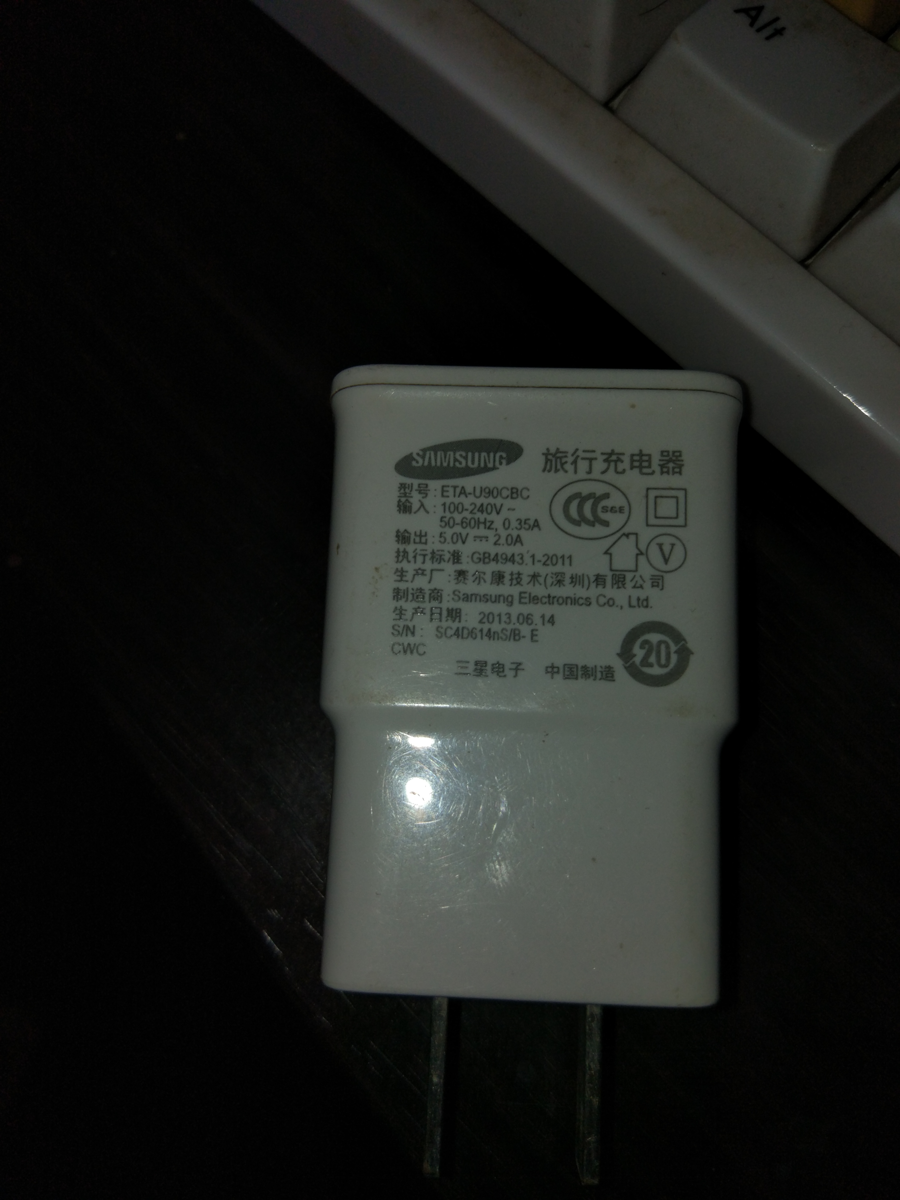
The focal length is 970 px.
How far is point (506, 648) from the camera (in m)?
0.07
